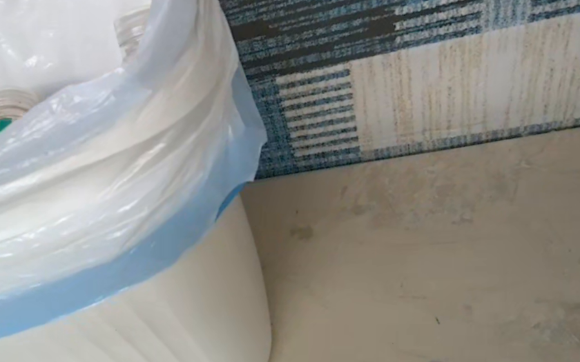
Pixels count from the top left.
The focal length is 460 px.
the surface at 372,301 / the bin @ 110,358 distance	0.23 m.
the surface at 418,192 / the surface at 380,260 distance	0.08 m.
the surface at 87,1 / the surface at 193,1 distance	0.20 m.
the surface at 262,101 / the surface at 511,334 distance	0.27 m.
